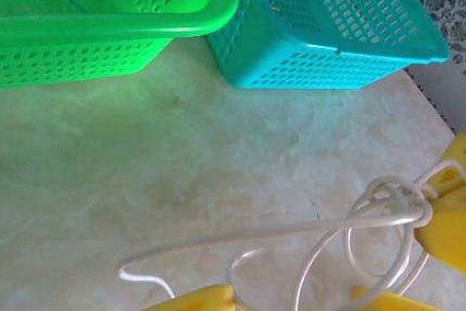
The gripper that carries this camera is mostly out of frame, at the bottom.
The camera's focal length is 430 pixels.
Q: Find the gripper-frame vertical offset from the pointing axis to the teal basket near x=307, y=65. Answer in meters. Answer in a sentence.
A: The TCP, moving up or down in the end effector's frame to center on the teal basket near x=307, y=65, needs to go 0.027 m down.
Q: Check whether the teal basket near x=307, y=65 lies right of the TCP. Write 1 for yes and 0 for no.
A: 1
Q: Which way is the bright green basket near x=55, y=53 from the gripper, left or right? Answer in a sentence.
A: Horizontally, the bright green basket near x=55, y=53 is offset from the gripper to the left.
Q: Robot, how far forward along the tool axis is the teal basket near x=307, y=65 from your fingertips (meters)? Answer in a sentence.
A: The fingertips would draw even with the teal basket near x=307, y=65 after a forward move of 0.303 m.
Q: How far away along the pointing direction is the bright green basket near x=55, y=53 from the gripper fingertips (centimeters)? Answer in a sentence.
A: The bright green basket near x=55, y=53 lies ahead of the gripper tips, along the gripper axis, by 16.9 cm.
